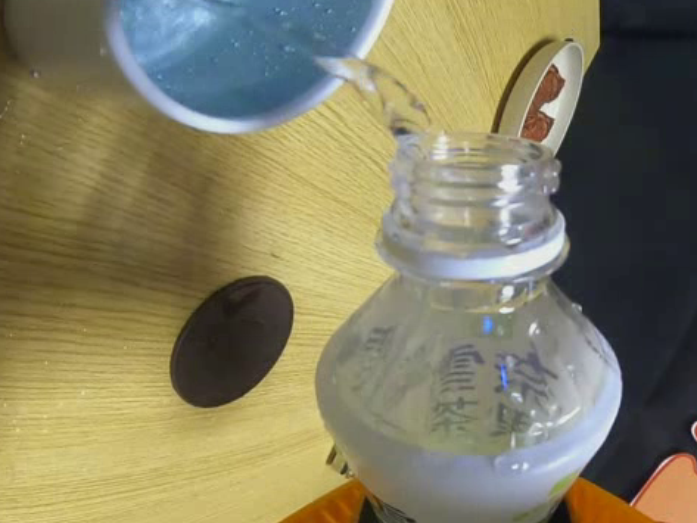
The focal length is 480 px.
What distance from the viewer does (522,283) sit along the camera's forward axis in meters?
0.075

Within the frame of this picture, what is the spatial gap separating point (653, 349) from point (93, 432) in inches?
25.30

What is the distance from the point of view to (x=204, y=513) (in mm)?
368

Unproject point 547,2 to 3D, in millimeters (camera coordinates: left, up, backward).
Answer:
(-179, 303, -388)

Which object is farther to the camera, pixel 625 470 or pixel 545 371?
pixel 625 470

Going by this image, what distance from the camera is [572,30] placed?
48.2cm

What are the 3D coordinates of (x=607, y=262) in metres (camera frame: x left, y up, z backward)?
(-0.361, -0.001, -0.608)

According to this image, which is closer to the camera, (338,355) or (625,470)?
(338,355)

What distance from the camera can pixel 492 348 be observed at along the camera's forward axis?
0.078m

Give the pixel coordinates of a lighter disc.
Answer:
(547,95)

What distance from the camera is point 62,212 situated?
167 mm

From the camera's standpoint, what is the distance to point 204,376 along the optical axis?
0.289m

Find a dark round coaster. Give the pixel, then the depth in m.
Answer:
(230, 339), 0.295 m

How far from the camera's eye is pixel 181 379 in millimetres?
272

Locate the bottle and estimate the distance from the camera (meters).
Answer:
(469, 371), 0.078 meters

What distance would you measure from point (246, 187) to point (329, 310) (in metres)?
0.172

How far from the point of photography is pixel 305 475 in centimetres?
54.2

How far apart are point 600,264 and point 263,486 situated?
21.57 inches

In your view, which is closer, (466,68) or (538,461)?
(538,461)

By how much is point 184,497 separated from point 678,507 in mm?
627
